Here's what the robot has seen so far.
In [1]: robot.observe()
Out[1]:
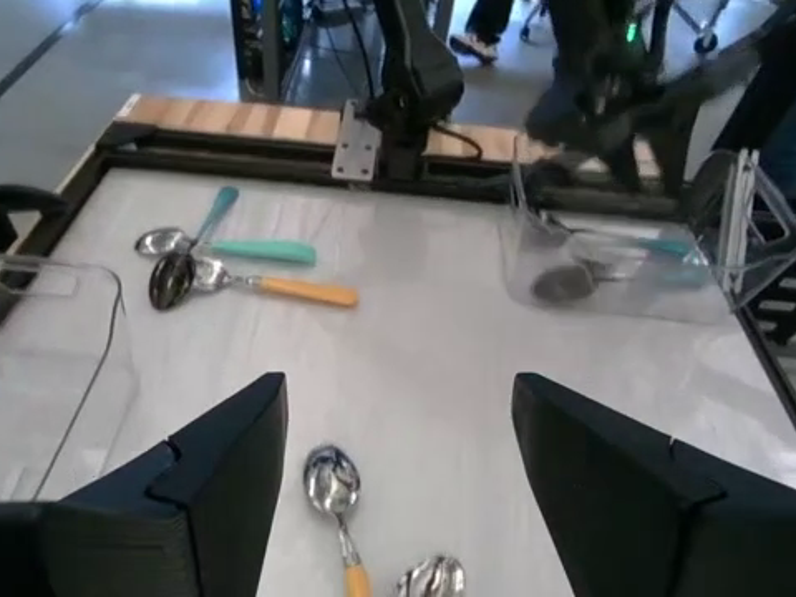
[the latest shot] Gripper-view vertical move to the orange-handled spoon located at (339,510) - down
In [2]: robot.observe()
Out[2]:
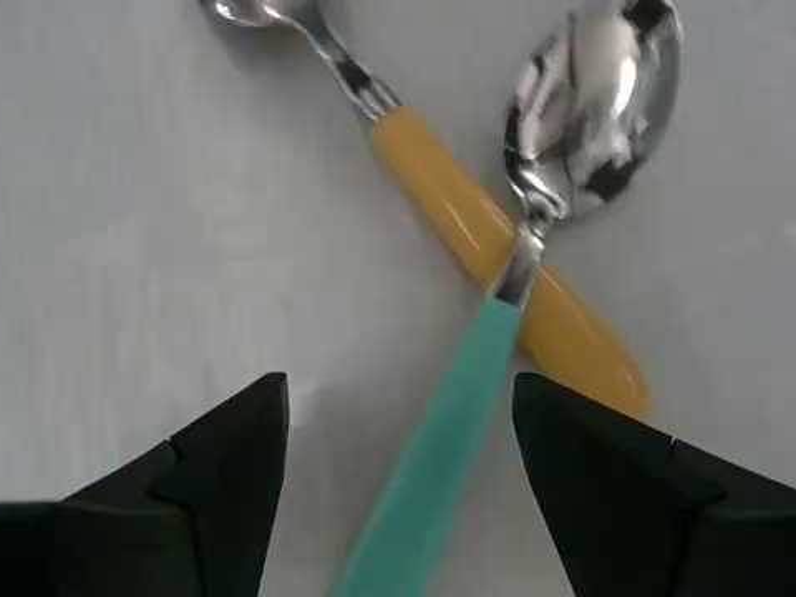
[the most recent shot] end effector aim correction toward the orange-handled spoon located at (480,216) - 0.023 m to the right and 0.029 m up
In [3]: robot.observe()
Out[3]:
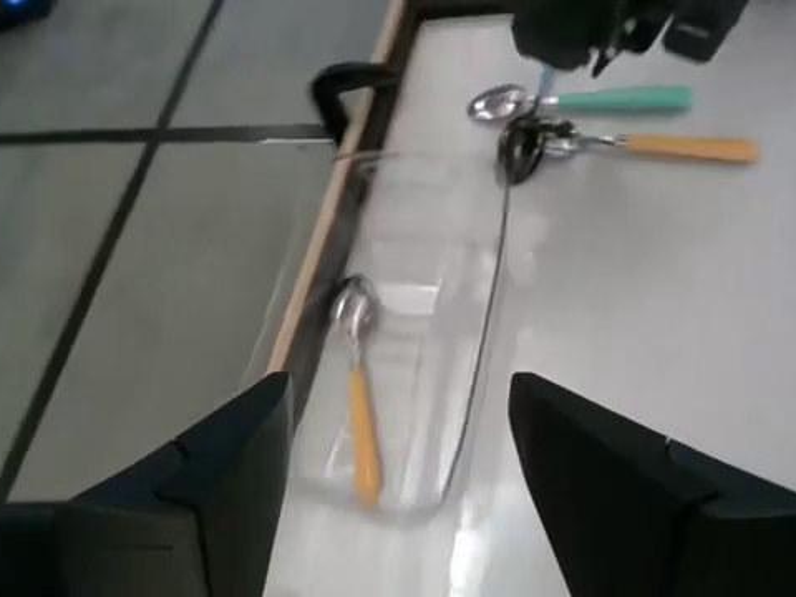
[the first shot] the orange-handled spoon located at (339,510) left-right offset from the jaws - 0.020 m to the left
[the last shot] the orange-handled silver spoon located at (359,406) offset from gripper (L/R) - 0.005 m to the left
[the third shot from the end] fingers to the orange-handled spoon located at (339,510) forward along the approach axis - 0.229 m
